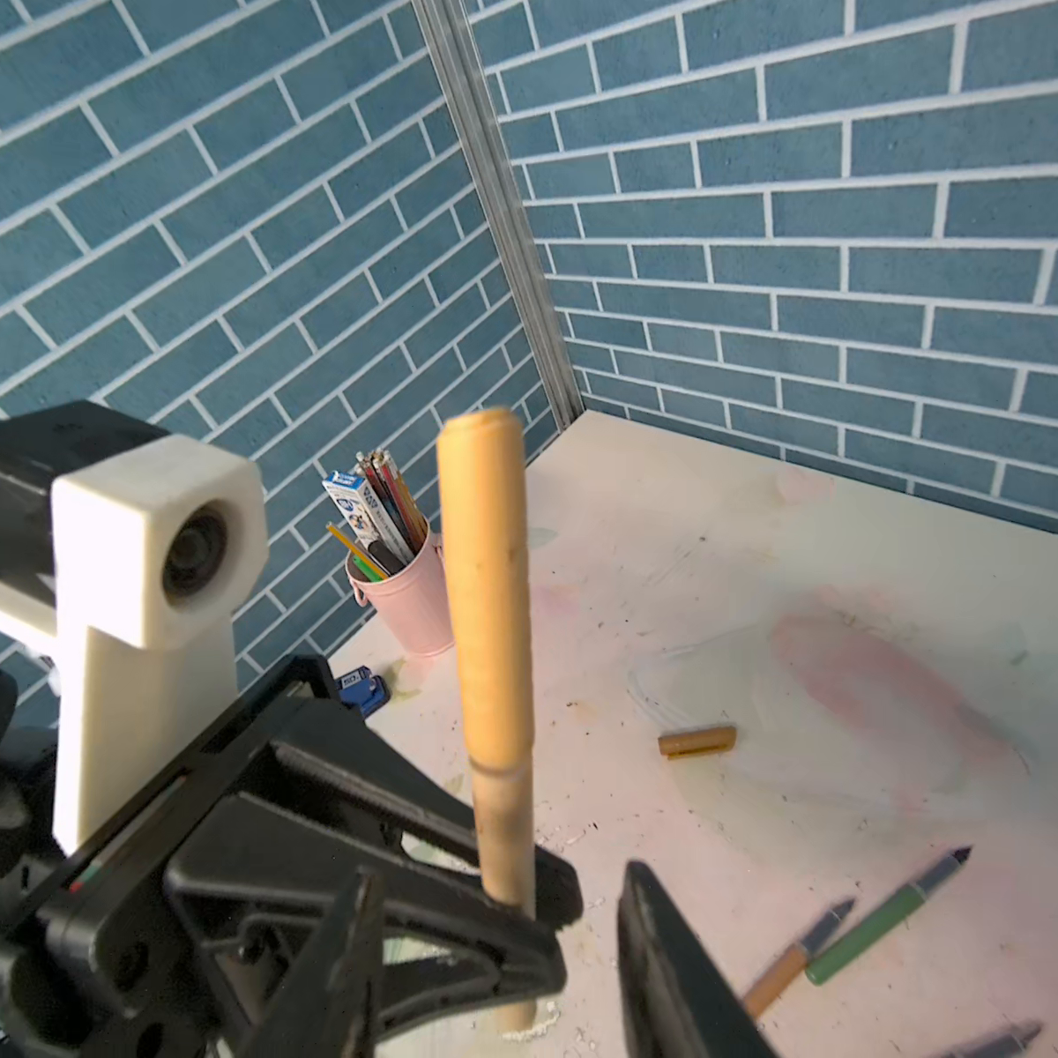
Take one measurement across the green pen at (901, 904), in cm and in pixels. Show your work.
Actual size ≈ 12.5 cm
Opposite edges: (809, 979), (971, 848)
Apparent size = √((971 − 809)² + (979 − 848)²) = 208 px
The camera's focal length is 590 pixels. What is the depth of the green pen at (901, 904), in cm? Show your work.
Distance from the camera = focal length × actual size / apparent size = 590 × 12.5 / 208 = 35.5 cm
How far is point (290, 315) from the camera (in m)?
0.59
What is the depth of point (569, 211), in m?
0.64
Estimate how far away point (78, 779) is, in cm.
12.2
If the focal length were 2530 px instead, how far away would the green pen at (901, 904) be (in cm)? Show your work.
Distance from the camera = focal length × actual size / apparent size = 2530 × 12.5 / 208 = 152.0 cm
